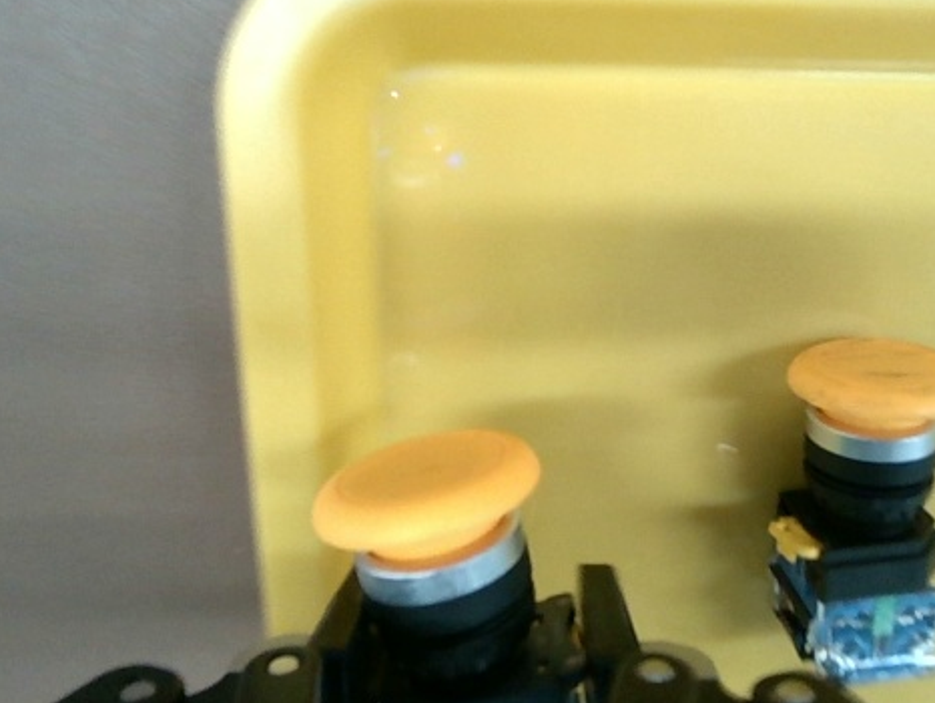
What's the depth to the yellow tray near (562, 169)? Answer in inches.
7 inches
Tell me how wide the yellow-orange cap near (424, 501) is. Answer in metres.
0.04 metres
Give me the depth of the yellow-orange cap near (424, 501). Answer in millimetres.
128 millimetres
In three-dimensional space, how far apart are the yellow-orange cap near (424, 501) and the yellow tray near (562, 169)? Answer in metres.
0.08 metres
